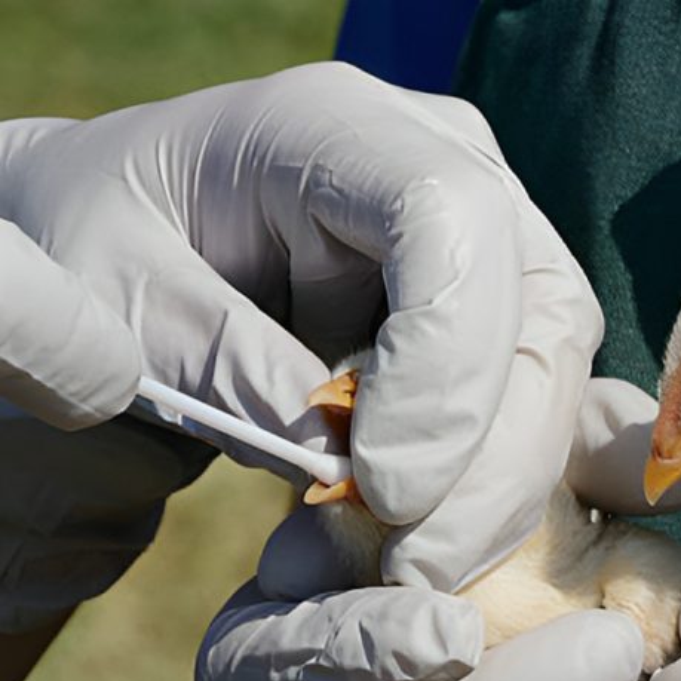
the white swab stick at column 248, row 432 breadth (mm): 3
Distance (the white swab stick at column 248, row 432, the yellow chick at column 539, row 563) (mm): 56
